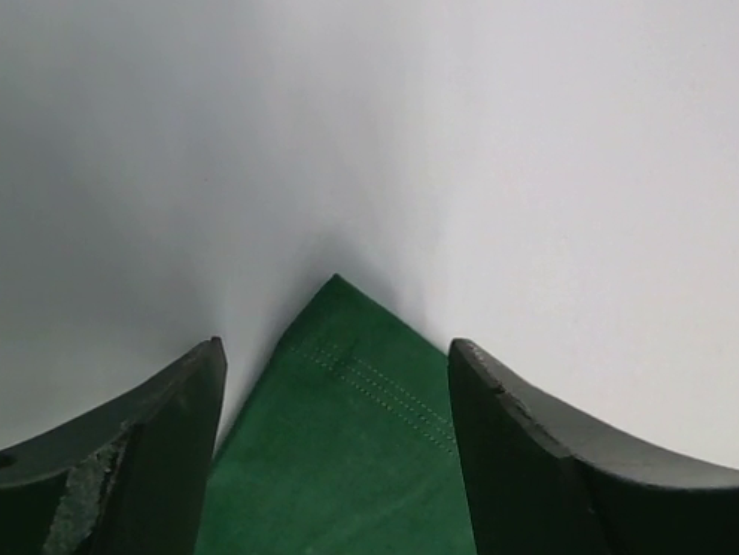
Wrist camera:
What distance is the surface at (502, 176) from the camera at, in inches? 7.0 inches
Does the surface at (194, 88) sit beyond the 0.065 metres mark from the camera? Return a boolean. true
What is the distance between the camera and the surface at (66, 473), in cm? 6.6 centimetres
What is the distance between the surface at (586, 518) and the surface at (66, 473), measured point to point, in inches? 2.4 inches
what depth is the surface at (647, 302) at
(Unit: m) 0.208 metres
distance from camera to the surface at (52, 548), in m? 0.061 metres
